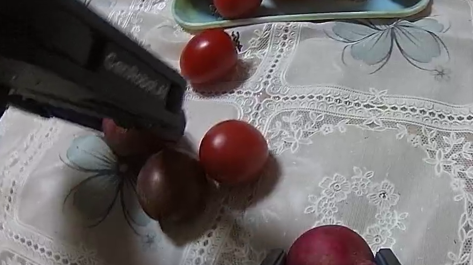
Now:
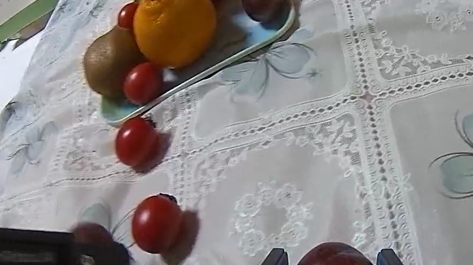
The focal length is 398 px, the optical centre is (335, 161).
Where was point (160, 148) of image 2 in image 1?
[234, 76]
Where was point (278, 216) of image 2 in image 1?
[367, 213]
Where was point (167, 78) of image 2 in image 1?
[264, 2]
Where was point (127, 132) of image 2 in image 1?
[204, 42]
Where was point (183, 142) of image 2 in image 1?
[266, 81]
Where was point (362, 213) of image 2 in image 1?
[460, 246]
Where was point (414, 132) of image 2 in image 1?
out of view
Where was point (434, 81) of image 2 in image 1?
out of view
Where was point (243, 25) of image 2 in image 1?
out of view
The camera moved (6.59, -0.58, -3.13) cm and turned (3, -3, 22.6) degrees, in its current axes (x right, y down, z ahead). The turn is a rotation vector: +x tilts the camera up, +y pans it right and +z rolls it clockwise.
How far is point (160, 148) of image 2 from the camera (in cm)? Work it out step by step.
Same point in image 1: (234, 76)
Lens distortion: too large to triangulate
Estimated depth ≈ 27.5 cm
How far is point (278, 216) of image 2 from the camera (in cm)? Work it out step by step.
Same point in image 1: (367, 213)
Lens distortion: small
With the camera's turn undone = (367, 213) rotated by (-3, 3, -22.6) degrees = (410, 214)
Shift in x = 410 - 278 = 132 px
Pixels from centre = 410 - 335 = 75 px
Depth = (focal length · move right - pixels from centre · move ahead) / shift = (398 · 6.59 - 75 · (-3.13)) / 132 = (2622.82 - (-234.75)) / 132 = 2857.57 / 132 = 21.6 cm
